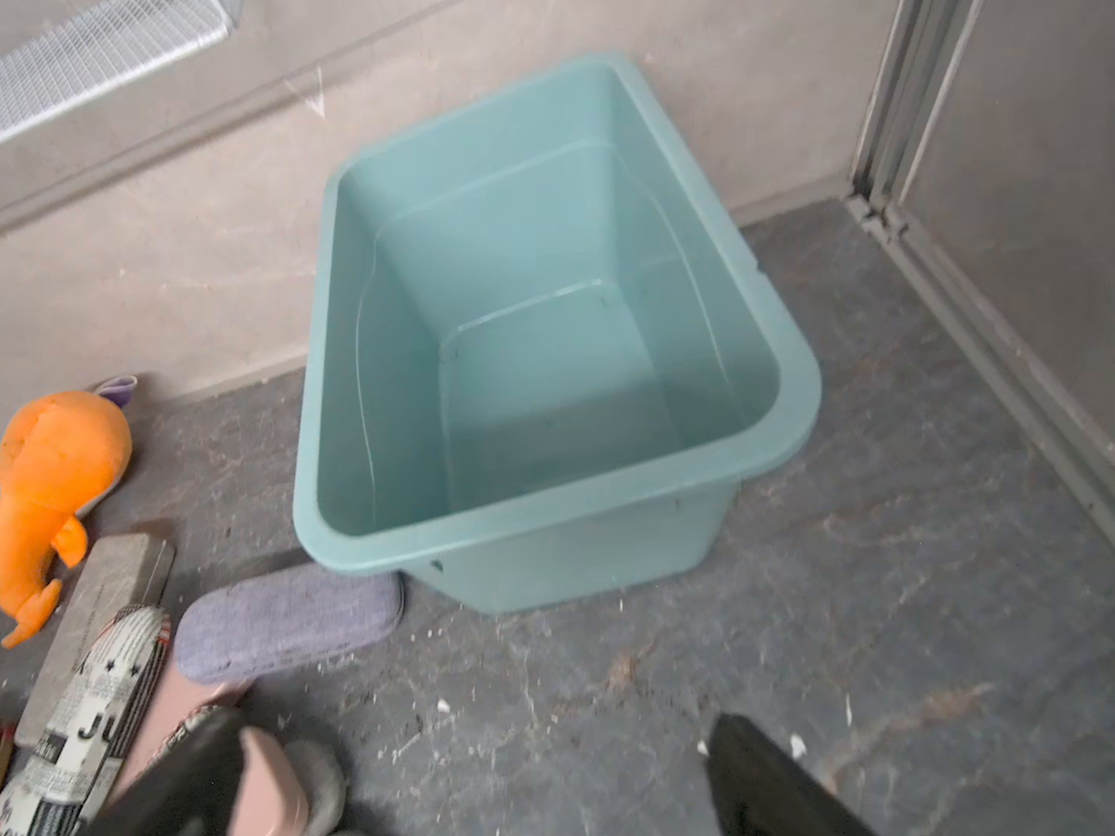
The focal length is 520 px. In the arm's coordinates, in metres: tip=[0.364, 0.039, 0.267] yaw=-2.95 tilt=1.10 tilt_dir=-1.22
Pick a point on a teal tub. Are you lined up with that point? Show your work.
Teal tub: at (560, 373)
Where the gripper would land if lowered vertically: (620, 799)
Error right in the image ~ -0.010 m
Error up in the image ~ 0.291 m
Image right, in the arm's axes = (cos(yaw), sin(yaw)) = (cos(-2.95), sin(-2.95)) = (-0.982, -0.190)
Image up, in the arm's axes = (-sin(yaw), cos(yaw)) = (0.190, -0.982)
Move = error right * image right + error up * image up = -0.010 * (-0.982, -0.190) + 0.291 * (0.190, -0.982) = (0.065, -0.284) m
New position = tip + move = (0.364, 0.039) + (0.065, -0.284) = (0.429, -0.245) m
Distance to move = sqrt(0.065**2 + (-0.284)**2) = 0.291 m
Lined up (within 0.02 m)? 0.291 >= 0.02, so no
